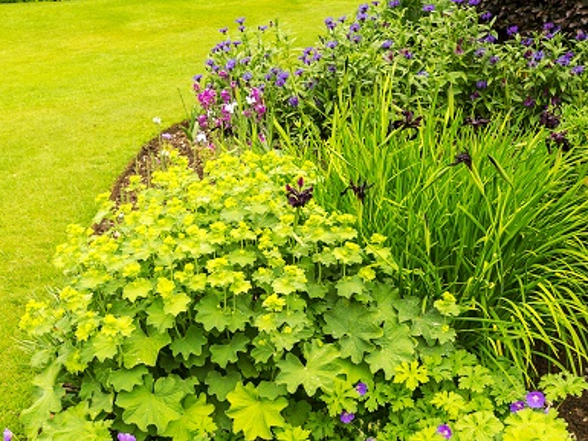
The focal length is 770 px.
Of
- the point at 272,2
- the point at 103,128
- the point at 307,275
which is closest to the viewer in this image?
the point at 307,275

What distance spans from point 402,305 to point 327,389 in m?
0.49

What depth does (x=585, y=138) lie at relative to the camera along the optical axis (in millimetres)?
3886

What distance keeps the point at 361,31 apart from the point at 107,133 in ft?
6.76

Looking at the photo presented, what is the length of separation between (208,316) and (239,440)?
431mm

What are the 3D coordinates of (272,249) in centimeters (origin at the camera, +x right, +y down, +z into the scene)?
(-7, 10, 268)

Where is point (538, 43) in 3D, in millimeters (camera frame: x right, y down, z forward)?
(1548, -1122, 4813)

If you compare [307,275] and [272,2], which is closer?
[307,275]

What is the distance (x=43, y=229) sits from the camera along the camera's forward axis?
4.49 meters

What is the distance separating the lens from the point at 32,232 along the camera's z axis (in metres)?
4.47

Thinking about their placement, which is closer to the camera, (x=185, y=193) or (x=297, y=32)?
(x=185, y=193)

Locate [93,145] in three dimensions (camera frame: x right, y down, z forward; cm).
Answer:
(-145, -54, 556)

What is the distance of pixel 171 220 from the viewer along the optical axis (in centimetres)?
292

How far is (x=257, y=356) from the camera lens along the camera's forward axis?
2512mm

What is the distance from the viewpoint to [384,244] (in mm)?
3008

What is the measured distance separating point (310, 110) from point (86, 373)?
2.53m

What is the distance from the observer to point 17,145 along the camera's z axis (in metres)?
5.67

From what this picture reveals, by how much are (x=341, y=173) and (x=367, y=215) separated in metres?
0.31

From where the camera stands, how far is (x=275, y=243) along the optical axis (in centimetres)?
270

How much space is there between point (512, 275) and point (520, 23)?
3.01 metres

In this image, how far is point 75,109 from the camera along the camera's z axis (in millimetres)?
6401

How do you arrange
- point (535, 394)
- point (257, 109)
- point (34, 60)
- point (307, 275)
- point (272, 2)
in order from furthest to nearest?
point (272, 2) → point (34, 60) → point (257, 109) → point (307, 275) → point (535, 394)

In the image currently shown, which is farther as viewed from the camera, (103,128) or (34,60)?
(34,60)
